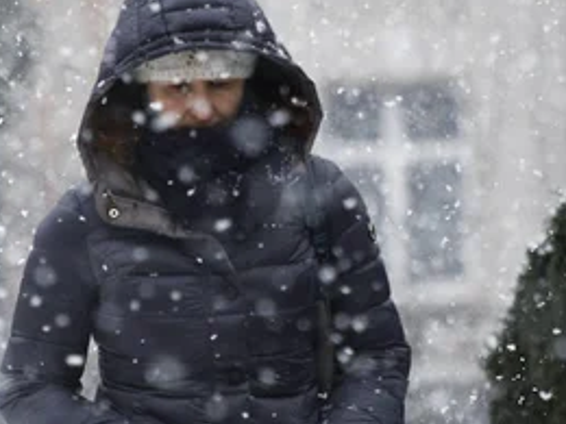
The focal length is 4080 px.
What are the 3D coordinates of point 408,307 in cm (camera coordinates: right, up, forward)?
(90, -69, 2935)

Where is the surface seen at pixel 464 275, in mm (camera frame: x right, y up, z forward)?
(1353, -470, 30388)

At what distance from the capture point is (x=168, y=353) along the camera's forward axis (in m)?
7.15

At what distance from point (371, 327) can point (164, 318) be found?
1.61 ft

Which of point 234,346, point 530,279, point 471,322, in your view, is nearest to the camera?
point 234,346

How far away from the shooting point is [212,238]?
7.17 metres

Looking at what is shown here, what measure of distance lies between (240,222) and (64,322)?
0.36 meters

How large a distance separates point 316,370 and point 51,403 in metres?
0.51

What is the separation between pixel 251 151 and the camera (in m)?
7.34

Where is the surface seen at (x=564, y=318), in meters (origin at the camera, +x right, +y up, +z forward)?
(0.74, -0.28, 10.75)

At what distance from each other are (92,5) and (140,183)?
883 inches

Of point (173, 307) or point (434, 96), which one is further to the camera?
point (434, 96)

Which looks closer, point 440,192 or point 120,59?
point 120,59

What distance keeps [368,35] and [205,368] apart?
23.1 m

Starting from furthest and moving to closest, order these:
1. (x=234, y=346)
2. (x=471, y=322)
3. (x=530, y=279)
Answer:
1. (x=471, y=322)
2. (x=530, y=279)
3. (x=234, y=346)

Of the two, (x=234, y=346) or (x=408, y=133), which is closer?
(x=234, y=346)

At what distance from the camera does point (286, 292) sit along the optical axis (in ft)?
23.7

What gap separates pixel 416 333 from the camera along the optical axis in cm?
2918

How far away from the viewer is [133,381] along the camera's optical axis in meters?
7.23

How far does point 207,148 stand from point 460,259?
76.3ft

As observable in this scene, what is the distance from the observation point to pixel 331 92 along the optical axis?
30479 mm

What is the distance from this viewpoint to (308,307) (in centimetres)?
731

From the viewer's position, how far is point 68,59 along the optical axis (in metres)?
29.6
